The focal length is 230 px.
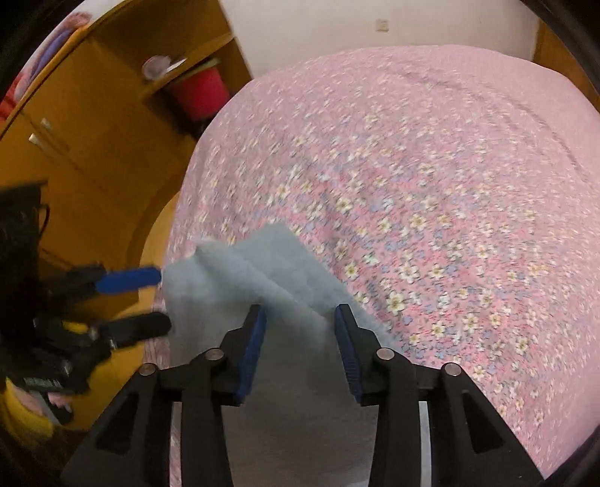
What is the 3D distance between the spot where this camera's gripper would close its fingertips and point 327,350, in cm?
3.3

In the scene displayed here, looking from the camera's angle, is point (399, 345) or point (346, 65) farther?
point (346, 65)

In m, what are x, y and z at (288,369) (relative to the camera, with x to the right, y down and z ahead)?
(-0.005, 0.054, 0.101)

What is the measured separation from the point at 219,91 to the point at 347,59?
29.26 inches

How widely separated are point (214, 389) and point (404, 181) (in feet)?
0.433

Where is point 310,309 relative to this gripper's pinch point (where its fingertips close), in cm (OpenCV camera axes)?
(0.4, -1.1, -2.2)

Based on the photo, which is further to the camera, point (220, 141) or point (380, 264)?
point (220, 141)

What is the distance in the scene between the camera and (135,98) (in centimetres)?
48.6

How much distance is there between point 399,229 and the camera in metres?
0.108

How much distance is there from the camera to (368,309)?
98 mm

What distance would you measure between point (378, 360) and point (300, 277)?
0.057 meters

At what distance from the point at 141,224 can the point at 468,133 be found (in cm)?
97.4

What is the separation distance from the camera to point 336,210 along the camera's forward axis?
0.396 feet

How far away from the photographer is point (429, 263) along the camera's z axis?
0.098 meters

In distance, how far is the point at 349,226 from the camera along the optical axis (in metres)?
0.116

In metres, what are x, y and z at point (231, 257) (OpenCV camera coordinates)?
(-0.038, 0.001, 0.128)

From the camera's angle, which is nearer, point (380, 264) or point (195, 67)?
point (380, 264)

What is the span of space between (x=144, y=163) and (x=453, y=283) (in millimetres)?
910

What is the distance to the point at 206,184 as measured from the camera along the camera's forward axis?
16.8cm

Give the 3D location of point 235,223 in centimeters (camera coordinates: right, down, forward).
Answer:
(-4.0, -2.0, 14.1)

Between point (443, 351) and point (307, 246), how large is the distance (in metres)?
0.084

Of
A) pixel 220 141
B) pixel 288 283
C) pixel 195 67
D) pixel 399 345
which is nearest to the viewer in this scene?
pixel 399 345

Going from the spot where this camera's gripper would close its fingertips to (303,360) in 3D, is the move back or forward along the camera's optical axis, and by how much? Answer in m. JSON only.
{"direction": "back", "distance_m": 0.029}

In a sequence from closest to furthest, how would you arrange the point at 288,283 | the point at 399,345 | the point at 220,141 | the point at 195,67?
the point at 399,345 < the point at 288,283 < the point at 220,141 < the point at 195,67

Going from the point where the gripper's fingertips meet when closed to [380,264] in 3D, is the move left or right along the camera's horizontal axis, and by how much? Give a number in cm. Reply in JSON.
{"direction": "right", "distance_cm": 3.7}

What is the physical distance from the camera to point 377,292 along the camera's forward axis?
0.099 m

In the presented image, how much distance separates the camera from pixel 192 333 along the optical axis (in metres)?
0.128
